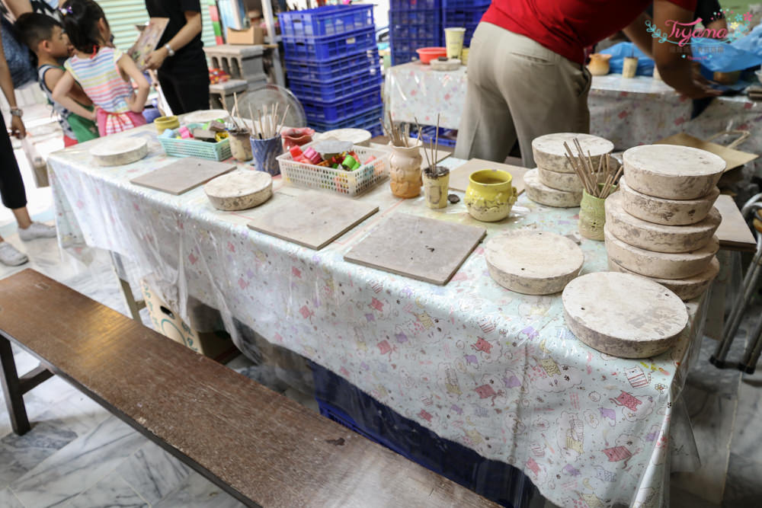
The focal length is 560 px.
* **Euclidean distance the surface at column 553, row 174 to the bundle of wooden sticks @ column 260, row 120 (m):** 0.79
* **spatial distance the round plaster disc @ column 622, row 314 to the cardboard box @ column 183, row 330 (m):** 1.35
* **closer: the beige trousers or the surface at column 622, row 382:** surface at column 622, row 382
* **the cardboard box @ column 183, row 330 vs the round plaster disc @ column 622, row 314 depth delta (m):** 0.87
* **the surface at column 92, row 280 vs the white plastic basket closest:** white plastic basket
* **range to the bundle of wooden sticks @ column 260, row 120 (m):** 1.54
